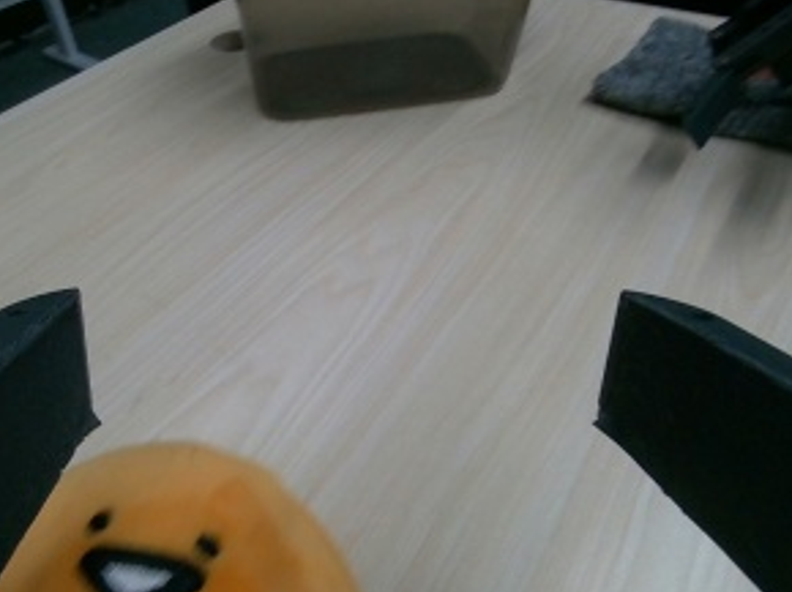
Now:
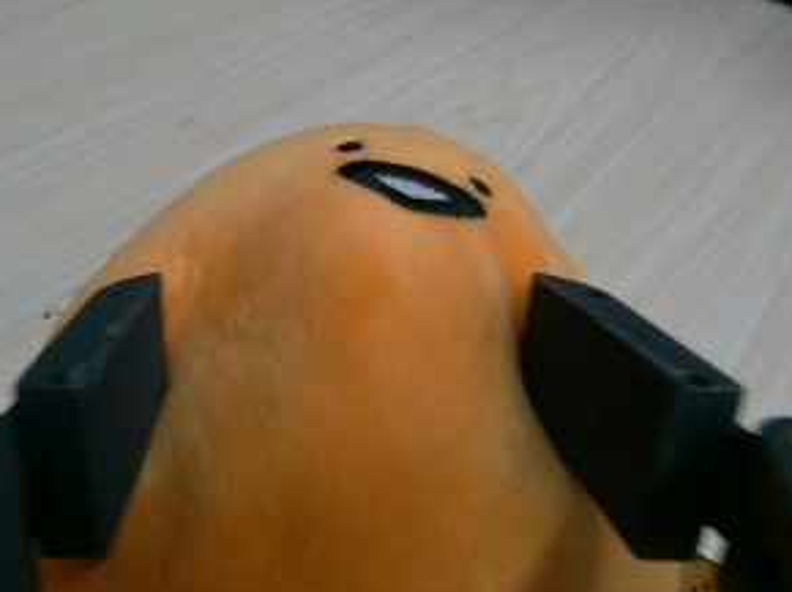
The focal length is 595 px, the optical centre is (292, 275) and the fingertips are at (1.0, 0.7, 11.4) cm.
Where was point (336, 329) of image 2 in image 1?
out of view
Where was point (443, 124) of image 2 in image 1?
[303, 302]
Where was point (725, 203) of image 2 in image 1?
[553, 348]
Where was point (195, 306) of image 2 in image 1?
out of view
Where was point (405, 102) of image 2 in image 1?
[271, 283]
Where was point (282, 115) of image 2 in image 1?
[159, 317]
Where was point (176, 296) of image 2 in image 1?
out of view
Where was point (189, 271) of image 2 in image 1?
out of view
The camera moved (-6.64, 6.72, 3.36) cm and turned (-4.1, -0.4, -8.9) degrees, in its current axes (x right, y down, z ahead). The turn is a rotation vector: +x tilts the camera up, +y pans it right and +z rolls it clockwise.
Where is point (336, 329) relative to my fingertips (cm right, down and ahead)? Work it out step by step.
Same point in image 1: out of view, so can't triangulate
Estimated depth ≈ 9.3 cm
Right of the camera = (x - centre x) × depth / focal length = (336 - 292) × 9.3 / 595 = 0.7 cm
Down from the camera = (y - centre y) × depth / focal length = (329 - 275) × 9.3 / 595 = 0.8 cm
From the fingertips = (right, down, depth) - fingertips = (0.7, 0.8, 9.3) - (1.0, 0.7, 11.4) = (-0.3, 0.1, -2.1) cm
If I closed now, would that point be between the fingertips? yes
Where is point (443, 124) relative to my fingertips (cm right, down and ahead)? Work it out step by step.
Same point in image 1: (303, 302)
Lens distortion: small
With the camera's turn undone = (303, 302) rotated by (4.1, 0.4, 8.9) degrees = (306, 261)
Disparity in x = 306 - 443 = -137 px
Pixels from centre = 306 - 292 = 14 px
Depth = (focal length × move right - pixels from centre × move ahead) / disparity = (595 × (-6.64) - 14 × 3.36) / (-137) = (-3950.8 - 47.04) / (-137) = -3997.84 / (-137) = 29.2 cm
Right of the camera = (x - centre x) × depth / focal length = (443 - 292) × 29.2 / 595 = 7.4 cm
Down from the camera = (y - centre y) × depth / focal length = (124 - 275) × 29.2 / 595 = -7.4 cm
From the fingertips = (right, down, depth) - fingertips = (7.4, -7.4, 29.2) - (1.0, 0.7, 11.4) = (6.4, -8.1, 17.8) cm
If I closed now, would that point be between the fingertips? no
